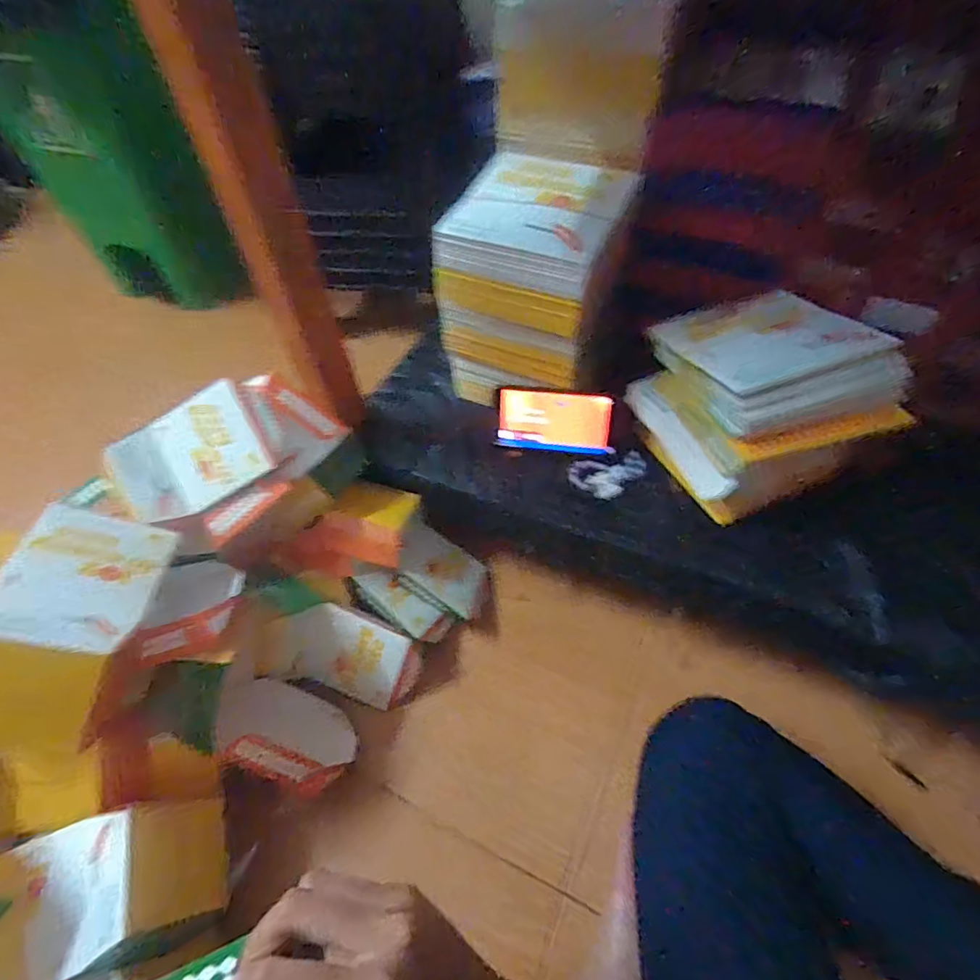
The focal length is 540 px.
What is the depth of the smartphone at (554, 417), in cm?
67.1
